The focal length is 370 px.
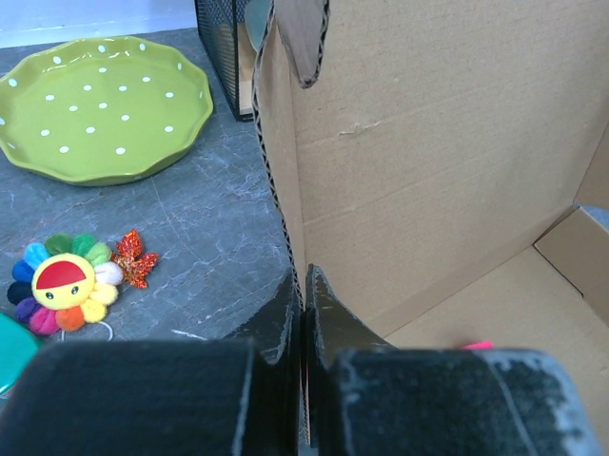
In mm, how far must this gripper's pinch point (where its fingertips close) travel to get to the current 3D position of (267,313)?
51

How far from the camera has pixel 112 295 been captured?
264 mm

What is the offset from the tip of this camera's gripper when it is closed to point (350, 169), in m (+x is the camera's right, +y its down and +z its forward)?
(0.019, -0.043, 0.005)

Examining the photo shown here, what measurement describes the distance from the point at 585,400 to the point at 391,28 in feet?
0.984

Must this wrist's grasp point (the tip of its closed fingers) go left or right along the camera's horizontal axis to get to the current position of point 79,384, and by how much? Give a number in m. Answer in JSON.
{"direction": "left", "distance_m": 0.019}

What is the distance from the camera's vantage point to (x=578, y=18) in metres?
0.181

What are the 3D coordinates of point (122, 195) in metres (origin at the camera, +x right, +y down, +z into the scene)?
(-0.162, -0.029, 0.320)

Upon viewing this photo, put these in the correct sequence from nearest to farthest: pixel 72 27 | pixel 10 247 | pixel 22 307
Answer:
pixel 22 307 → pixel 10 247 → pixel 72 27

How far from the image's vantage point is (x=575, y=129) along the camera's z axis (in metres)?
0.240

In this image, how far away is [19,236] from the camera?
289mm

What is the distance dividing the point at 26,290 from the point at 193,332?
117 millimetres

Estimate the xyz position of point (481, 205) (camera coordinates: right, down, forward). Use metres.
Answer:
(0.108, -0.015, 0.233)

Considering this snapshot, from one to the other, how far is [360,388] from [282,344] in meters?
0.047

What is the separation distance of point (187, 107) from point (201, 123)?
4.0cm

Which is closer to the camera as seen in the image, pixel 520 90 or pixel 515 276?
pixel 520 90

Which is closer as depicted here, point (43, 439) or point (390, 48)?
point (43, 439)

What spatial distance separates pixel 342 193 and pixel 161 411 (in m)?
0.134

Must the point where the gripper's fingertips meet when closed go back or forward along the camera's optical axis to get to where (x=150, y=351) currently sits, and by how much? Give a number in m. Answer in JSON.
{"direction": "back", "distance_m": 0.115}

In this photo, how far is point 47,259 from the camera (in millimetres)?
258

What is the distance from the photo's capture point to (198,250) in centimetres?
30.2

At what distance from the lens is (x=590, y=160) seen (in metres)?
0.282

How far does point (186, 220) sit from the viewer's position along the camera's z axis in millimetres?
315

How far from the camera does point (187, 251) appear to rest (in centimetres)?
30.0

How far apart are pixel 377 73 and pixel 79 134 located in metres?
0.311

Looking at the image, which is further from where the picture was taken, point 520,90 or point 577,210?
point 577,210

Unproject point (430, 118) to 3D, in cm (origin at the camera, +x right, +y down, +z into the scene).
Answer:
(5.3, -4.9, 16.3)

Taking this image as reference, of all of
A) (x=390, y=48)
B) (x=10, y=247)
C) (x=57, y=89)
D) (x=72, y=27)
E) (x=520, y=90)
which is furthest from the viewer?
(x=72, y=27)
